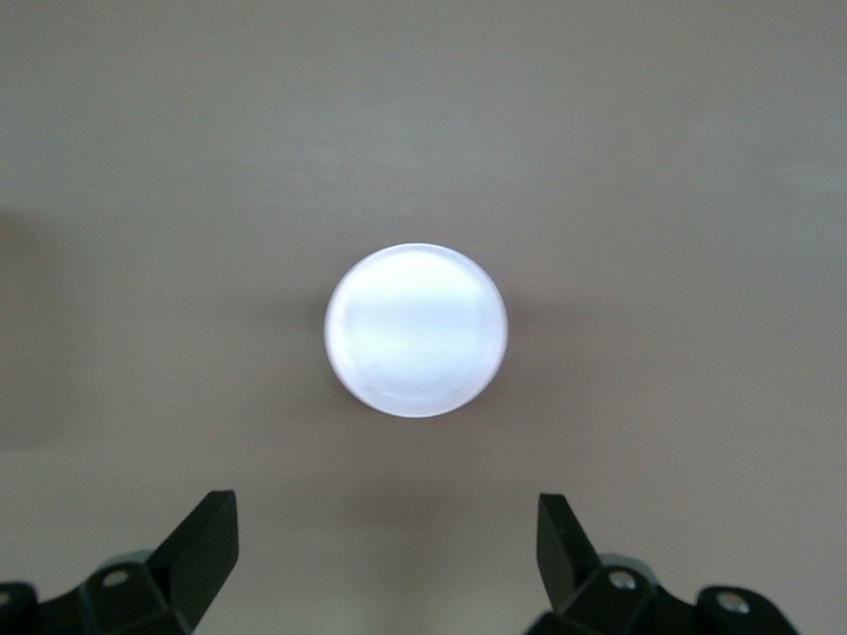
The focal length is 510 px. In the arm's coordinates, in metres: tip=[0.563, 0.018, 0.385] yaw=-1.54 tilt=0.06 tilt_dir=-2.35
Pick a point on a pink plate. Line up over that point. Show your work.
Pink plate: pixel (417, 332)
Where the gripper would land: (397, 319)
Offset right in the picture ≈ 0.021 m
Offset up in the picture ≈ -0.015 m
Picture right, in the arm's axes = (cos(yaw), sin(yaw)) = (cos(-1.54), sin(-1.54)) = (0.031, -1.000)
Picture up, in the arm's axes = (-sin(yaw), cos(yaw)) = (1.000, 0.031)
Move = offset right × picture right + offset up × picture up = 0.021 × (0.031, -1.000) + (-0.015) × (1.000, 0.031) = (-0.014, -0.021) m
Target = tip + move = (0.563, 0.018) + (-0.014, -0.021) = (0.549, -0.003) m
Distance to move = √((-0.014)² + (-0.021)²) = 0.025 m
Lined up to begin with (within 0.02 m)? 0.025 ≥ 0.02, so no
